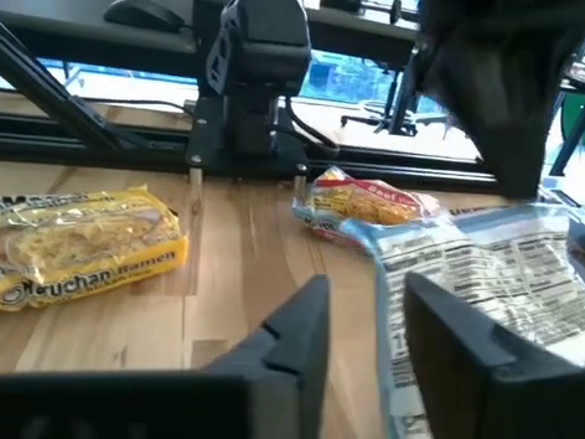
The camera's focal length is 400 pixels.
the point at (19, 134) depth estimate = 43.5 cm.
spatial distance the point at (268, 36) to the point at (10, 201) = 23.5 cm.
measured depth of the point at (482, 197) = 49.6 cm.
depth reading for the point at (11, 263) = 24.7 cm.
